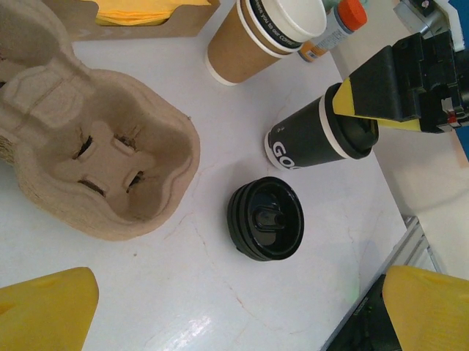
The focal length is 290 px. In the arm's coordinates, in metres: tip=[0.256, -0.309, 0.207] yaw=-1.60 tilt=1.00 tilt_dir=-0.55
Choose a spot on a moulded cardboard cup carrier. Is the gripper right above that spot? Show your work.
Moulded cardboard cup carrier: pixel (95, 161)
Spot straight below the gripper: (98, 284)
Error right in the image ~ -0.026 m
Error up in the image ~ 0.087 m
Image right, in the arm's axes = (cos(yaw), sin(yaw)) = (cos(-1.60), sin(-1.60)) = (-0.029, -1.000)
Image up, in the arm's axes = (-sin(yaw), cos(yaw)) = (1.000, -0.029)
Move = error right * image right + error up * image up = -0.026 * (-0.029, -1.000) + 0.087 * (1.000, -0.029) = (0.088, 0.023) m
New position = tip + move = (0.256, -0.309) + (0.088, 0.023) = (0.344, -0.286) m
Length of the move = sqrt(0.088**2 + 0.023**2) = 0.091 m
Lined up (within 0.02 m)? 0.091 >= 0.02, so no
